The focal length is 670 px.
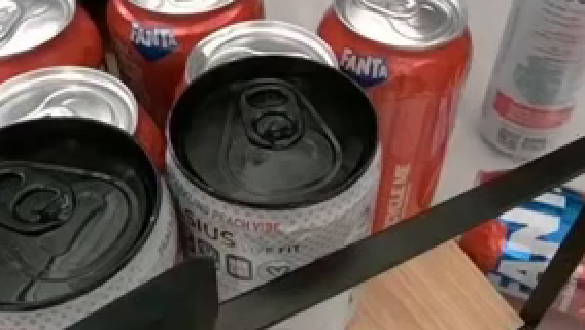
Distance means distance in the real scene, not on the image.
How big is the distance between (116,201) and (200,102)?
0.119 ft

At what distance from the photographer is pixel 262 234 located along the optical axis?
0.159 meters

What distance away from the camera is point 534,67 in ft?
1.251

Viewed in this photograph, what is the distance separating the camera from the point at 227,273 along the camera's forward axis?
175mm

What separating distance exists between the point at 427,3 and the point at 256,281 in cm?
14.5

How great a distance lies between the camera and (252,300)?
0.161 meters

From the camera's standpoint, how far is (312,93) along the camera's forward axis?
0.587 ft

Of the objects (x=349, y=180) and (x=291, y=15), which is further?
(x=291, y=15)

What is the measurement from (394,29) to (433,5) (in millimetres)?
22

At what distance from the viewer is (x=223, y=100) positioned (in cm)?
17.7

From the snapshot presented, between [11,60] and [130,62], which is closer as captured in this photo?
[11,60]

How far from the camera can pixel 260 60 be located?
18.5 cm

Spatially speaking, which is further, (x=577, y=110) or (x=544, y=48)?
(x=577, y=110)

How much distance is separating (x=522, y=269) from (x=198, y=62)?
19.3 cm

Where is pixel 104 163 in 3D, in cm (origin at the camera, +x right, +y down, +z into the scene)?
(-4.5, 0.0, 16.2)

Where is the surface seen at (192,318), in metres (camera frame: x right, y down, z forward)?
(-0.014, 0.021, 0.093)

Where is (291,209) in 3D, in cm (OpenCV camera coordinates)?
(0.0, 1.0, 15.5)

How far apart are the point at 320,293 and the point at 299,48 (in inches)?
4.21

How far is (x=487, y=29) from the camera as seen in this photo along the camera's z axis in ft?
1.725

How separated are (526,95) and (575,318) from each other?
5.24 inches

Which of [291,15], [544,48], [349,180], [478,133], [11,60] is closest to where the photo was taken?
[349,180]

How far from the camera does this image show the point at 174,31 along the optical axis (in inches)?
10.17

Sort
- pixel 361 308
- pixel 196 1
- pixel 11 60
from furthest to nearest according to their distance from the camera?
pixel 361 308
pixel 196 1
pixel 11 60
